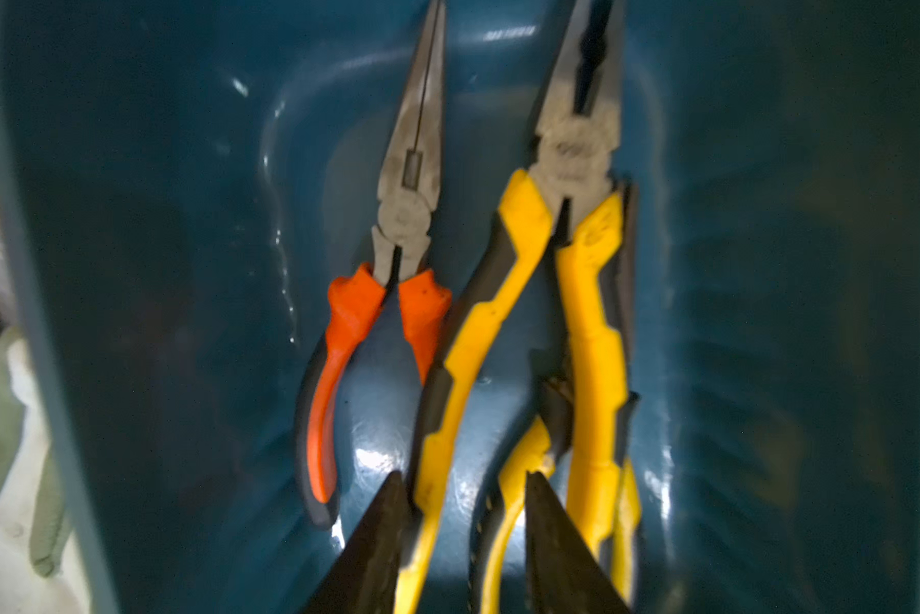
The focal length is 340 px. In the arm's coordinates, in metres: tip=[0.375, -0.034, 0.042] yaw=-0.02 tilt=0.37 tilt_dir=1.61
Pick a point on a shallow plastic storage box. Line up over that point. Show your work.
Shallow plastic storage box: at (186, 124)
Going straight down, the gripper lands at: (463, 429)
Offset right in the picture ≈ -0.071 m
Offset up in the picture ≈ 0.092 m
Picture right, in the arm's axes = (cos(yaw), sin(yaw)) = (cos(-0.02), sin(-0.02)) = (1.000, -0.020)
Picture up, in the arm's axes = (-sin(yaw), cos(yaw)) = (0.020, 1.000)
Move = offset right × picture right + offset up × picture up = -0.071 × (1.000, -0.020) + 0.092 × (0.020, 1.000) = (-0.069, 0.093) m
Target = tip + move = (0.375, -0.034) + (-0.069, 0.093) = (0.306, 0.059) m
Distance to move = √((-0.069)² + 0.093²) = 0.116 m
Lined up before the move (within 0.02 m)? 0.116 ≥ 0.02, so no
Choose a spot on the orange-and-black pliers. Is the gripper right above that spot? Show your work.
Orange-and-black pliers: at (408, 188)
Going straight down, the gripper lands at: (463, 429)
Offset right in the picture ≈ -0.017 m
Offset up in the picture ≈ 0.080 m
Picture right, in the arm's axes = (cos(yaw), sin(yaw)) = (cos(-0.02), sin(-0.02)) = (1.000, -0.020)
Picture up, in the arm's axes = (-sin(yaw), cos(yaw)) = (0.020, 1.000)
Move = offset right × picture right + offset up × picture up = -0.017 × (1.000, -0.020) + 0.080 × (0.020, 1.000) = (-0.015, 0.080) m
Target = tip + move = (0.375, -0.034) + (-0.015, 0.080) = (0.360, 0.046) m
Distance to move = √((-0.015)² + 0.080²) = 0.081 m
Lined up (within 0.02 m)? 0.081 ≥ 0.02, so no
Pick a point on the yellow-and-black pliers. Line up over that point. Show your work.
Yellow-and-black pliers: at (566, 193)
Going straight down, the gripper lands at: (463, 429)
Offset right in the picture ≈ 0.027 m
Offset up in the picture ≈ 0.077 m
Picture right, in the arm's axes = (cos(yaw), sin(yaw)) = (cos(-0.02), sin(-0.02)) = (1.000, -0.020)
Picture up, in the arm's axes = (-sin(yaw), cos(yaw)) = (0.020, 1.000)
Move = offset right × picture right + offset up × picture up = 0.027 × (1.000, -0.020) + 0.077 × (0.020, 1.000) = (0.029, 0.076) m
Target = tip + move = (0.375, -0.034) + (0.029, 0.076) = (0.404, 0.042) m
Distance to move = √(0.029² + 0.076²) = 0.081 m
Lined up before the move (within 0.02 m)? 0.081 ≥ 0.02, so no
